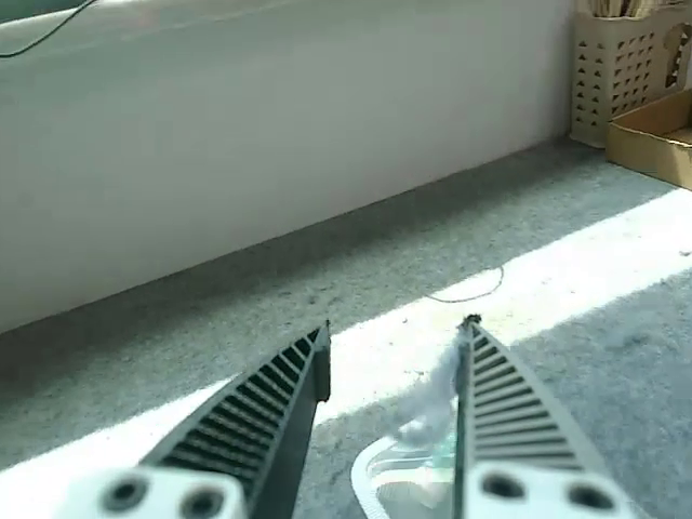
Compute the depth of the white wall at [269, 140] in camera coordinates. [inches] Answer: Approximately 23.7 in.
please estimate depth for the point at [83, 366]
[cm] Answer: Approximately 48.8 cm.
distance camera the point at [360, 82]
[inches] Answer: Approximately 24.3 in.
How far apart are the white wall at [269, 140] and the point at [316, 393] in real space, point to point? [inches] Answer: Approximately 20.4 in.
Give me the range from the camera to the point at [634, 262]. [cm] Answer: Approximately 50.3 cm.
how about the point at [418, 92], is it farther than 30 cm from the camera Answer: Yes.
